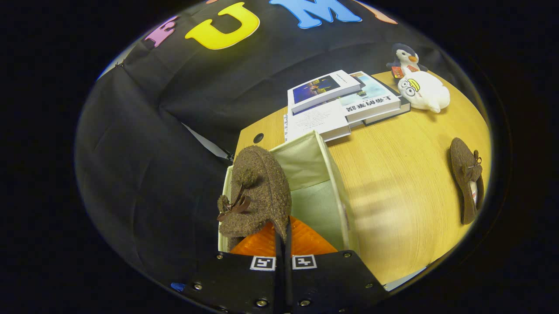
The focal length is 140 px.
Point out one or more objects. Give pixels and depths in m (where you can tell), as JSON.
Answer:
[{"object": "counter", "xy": [401, 196], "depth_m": 0.206}, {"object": "open storage box", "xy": [336, 183]}]

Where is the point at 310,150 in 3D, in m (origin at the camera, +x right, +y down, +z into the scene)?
(0.042, -0.022, 0.225)

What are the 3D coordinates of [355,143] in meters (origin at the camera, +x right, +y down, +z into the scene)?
(0.184, -0.057, 0.332)

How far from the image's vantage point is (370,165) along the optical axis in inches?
11.13

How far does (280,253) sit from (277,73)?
71.1 cm

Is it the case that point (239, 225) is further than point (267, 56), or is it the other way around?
point (267, 56)

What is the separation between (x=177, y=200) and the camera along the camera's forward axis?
22.24 inches

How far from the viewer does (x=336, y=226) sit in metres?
0.24

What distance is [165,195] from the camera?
512mm

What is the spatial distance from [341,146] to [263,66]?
53.5 cm

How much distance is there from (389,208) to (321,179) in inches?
6.48

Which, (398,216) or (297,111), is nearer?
(398,216)

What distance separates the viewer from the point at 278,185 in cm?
13.2

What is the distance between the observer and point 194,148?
755mm

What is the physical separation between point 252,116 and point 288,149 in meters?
0.61

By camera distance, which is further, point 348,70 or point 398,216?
point 348,70

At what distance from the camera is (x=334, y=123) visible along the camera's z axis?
0.32m

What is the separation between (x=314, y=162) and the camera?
0.25 metres
